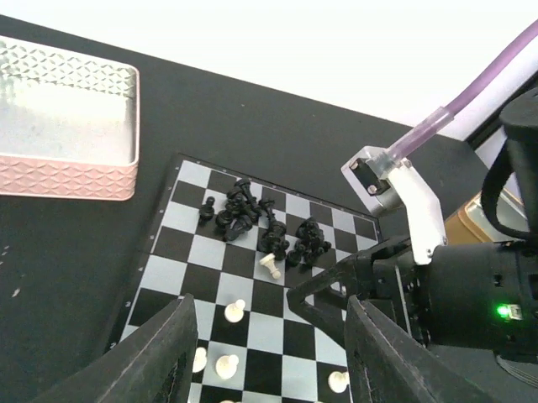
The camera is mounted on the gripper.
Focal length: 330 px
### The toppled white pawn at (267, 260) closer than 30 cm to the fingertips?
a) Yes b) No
a

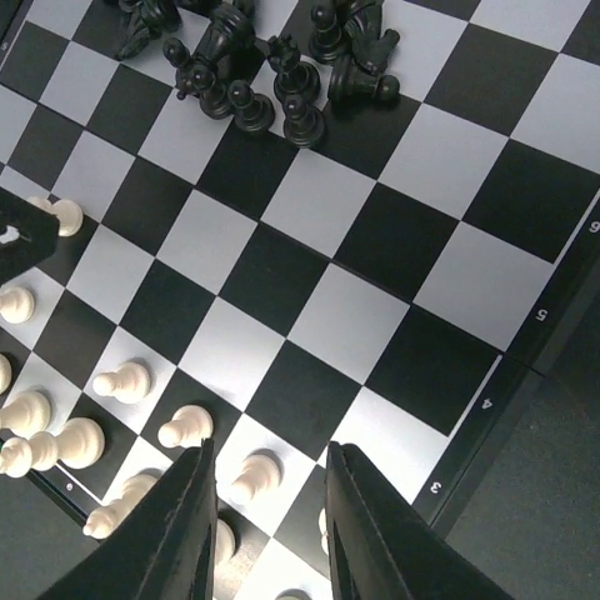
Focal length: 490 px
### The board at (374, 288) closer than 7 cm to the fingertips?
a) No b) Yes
a

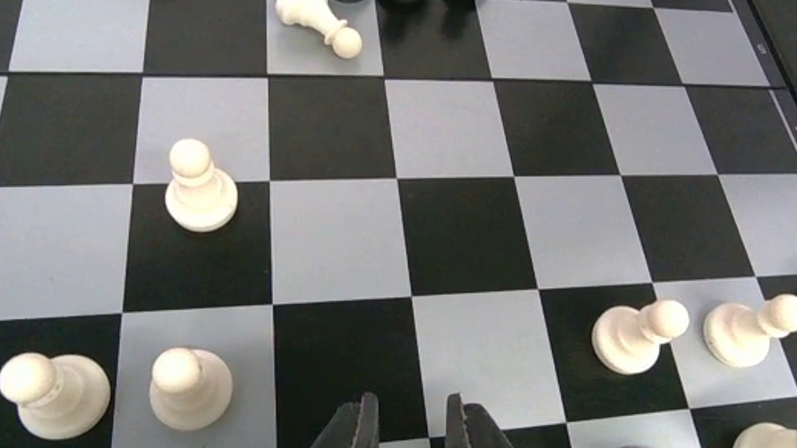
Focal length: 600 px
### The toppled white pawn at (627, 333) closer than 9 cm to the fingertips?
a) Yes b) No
a

